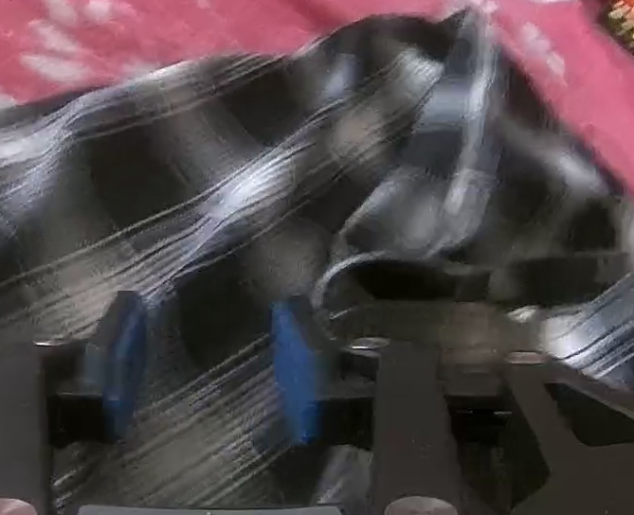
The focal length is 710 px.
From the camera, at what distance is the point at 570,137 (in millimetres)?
294

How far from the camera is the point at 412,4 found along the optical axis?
1.078 feet

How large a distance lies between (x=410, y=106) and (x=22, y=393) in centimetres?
20.0

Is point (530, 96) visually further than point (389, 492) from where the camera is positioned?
Yes

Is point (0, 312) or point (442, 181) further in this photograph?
point (442, 181)

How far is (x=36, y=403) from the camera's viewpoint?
7.8 centimetres

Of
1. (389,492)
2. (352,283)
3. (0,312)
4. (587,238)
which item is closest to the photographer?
(389,492)

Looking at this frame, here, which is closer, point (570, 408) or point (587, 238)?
point (570, 408)

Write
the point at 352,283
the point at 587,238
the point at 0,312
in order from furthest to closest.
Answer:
the point at 587,238, the point at 352,283, the point at 0,312

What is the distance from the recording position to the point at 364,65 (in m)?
0.26

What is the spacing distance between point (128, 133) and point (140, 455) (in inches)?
3.64

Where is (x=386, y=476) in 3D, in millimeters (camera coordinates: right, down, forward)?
(7, 22, 70)

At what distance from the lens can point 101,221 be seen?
179 millimetres

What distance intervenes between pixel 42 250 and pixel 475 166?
0.15 metres

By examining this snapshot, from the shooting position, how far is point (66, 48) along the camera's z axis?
21.4 cm

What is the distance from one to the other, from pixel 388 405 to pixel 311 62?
185 millimetres

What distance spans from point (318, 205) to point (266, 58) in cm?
6.0

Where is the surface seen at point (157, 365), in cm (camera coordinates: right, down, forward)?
(-3.7, 2.6, 16.5)

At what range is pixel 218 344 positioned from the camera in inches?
6.90

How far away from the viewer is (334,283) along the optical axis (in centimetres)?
19.9

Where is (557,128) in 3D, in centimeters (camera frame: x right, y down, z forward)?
(10.4, -5.2, 29.0)

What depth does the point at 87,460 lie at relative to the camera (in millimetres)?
145

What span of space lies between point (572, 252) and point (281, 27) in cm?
14.1
